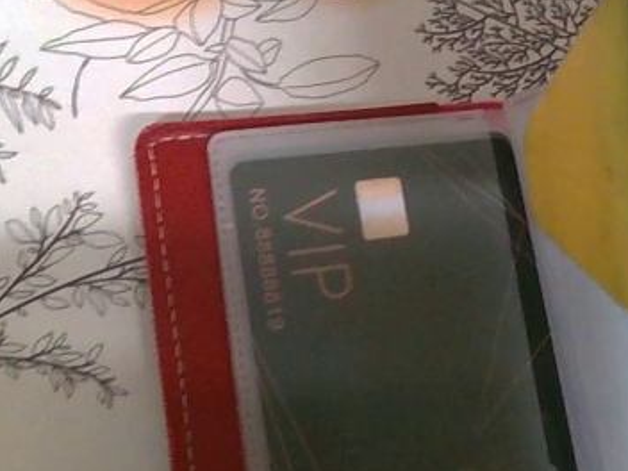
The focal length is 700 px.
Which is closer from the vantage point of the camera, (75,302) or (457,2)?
(75,302)

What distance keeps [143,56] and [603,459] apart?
116 mm

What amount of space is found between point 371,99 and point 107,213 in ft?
0.183

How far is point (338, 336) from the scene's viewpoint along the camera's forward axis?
127mm

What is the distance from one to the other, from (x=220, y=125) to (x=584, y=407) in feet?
0.287

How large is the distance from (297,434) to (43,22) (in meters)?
0.091

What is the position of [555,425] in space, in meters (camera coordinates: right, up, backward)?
(0.046, -0.036, -0.127)

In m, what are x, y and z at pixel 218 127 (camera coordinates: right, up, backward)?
(-0.018, 0.021, -0.135)

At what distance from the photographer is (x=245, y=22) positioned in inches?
5.55

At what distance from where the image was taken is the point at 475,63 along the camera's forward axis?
14.5 cm

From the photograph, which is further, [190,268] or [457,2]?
[457,2]

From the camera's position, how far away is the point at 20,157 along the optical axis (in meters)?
0.130

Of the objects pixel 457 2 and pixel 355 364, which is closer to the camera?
pixel 355 364

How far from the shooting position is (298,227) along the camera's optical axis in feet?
0.429

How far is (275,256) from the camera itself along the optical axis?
0.129 metres

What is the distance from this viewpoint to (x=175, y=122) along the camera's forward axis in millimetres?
135

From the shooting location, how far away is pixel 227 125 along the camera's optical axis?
0.444 feet

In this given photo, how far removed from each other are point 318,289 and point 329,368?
0.57 inches

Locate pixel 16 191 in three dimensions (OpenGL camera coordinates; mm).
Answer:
(-54, 8, -129)

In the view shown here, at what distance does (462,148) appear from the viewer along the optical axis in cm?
13.9

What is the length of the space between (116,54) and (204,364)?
0.062 metres
